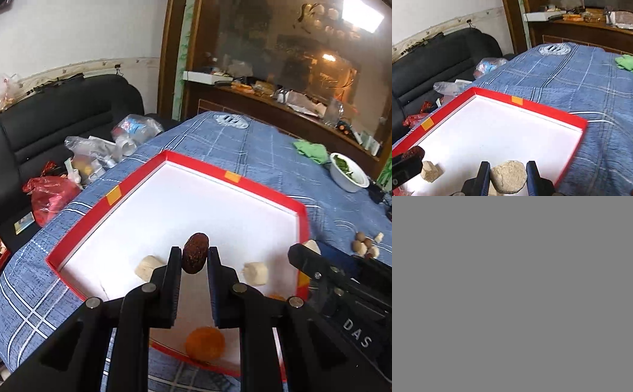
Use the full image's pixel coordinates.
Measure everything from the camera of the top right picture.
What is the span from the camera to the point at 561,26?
84.1 centimetres

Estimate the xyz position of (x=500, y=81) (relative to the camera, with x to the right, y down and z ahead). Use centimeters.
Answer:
(-3.1, -4.4, 41.1)

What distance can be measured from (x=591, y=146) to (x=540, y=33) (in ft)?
3.227

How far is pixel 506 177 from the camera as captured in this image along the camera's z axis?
0.096 meters

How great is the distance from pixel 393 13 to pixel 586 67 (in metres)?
1.255

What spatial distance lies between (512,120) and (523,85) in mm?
134

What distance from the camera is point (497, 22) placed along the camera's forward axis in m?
1.400

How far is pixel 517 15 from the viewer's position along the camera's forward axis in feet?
4.021

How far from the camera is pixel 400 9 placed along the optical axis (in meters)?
0.844

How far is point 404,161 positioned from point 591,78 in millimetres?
397

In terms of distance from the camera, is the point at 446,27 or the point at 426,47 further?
the point at 446,27

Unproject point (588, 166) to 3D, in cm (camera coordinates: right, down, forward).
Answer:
(9.5, 8.1, 17.2)

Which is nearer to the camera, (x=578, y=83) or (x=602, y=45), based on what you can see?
(x=578, y=83)

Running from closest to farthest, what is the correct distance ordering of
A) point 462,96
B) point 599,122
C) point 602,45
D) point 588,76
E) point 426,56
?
point 599,122 < point 462,96 < point 588,76 < point 602,45 < point 426,56

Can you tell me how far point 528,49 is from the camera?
4.577 ft

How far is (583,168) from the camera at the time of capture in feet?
0.563

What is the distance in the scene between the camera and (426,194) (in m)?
0.168

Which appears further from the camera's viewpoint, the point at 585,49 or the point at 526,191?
the point at 585,49

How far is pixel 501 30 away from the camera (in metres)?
1.441

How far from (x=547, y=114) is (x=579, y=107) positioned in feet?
0.174

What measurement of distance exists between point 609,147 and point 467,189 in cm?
17.7

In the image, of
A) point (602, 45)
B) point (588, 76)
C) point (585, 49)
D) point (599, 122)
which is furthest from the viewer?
point (602, 45)

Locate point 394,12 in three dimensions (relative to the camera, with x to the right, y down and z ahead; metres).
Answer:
(-0.828, -0.674, 0.822)
